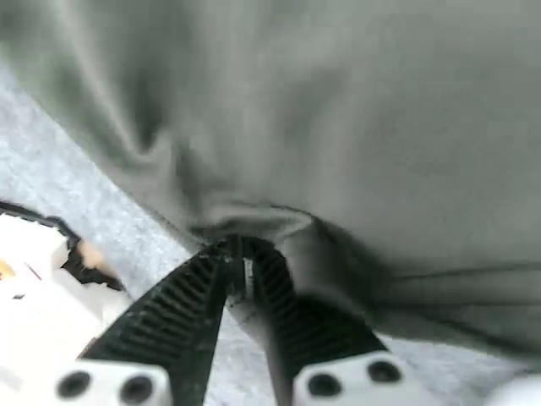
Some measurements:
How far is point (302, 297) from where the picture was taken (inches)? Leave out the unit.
4
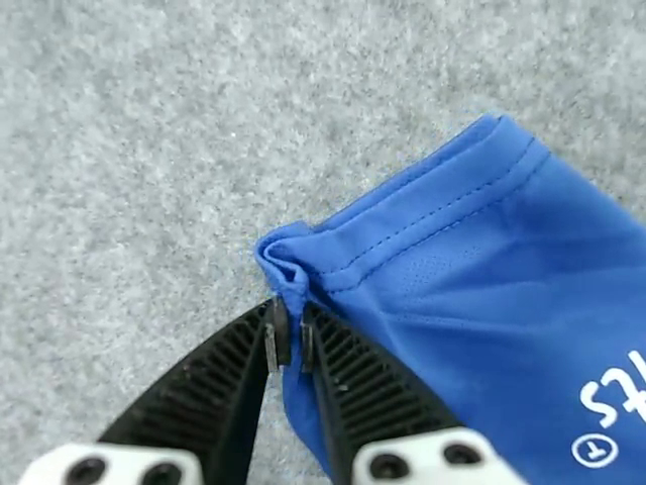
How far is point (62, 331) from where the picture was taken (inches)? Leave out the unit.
5
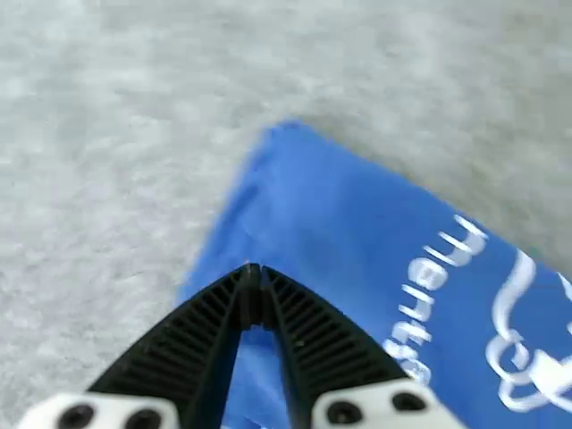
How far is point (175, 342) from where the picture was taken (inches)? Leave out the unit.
4
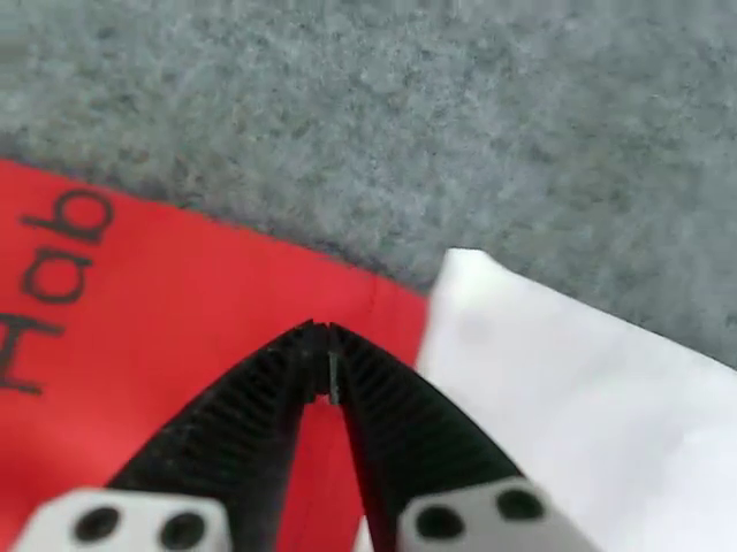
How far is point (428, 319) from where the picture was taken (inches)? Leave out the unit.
6
